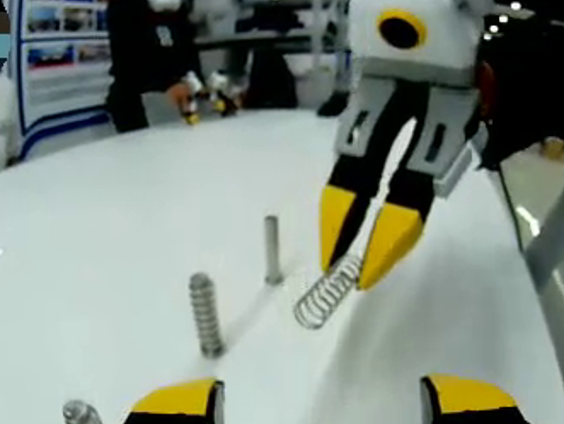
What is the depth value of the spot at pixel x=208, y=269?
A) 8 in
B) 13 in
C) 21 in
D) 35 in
B) 13 in

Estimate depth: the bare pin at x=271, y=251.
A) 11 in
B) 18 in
A) 11 in

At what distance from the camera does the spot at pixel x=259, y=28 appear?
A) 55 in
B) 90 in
B) 90 in

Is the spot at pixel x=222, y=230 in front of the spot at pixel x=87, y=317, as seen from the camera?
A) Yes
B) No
B) No

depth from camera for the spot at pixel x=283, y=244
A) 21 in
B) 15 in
B) 15 in

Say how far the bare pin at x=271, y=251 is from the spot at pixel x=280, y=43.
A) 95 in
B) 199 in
A) 95 in

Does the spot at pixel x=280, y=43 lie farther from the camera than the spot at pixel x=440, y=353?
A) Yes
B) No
A) Yes

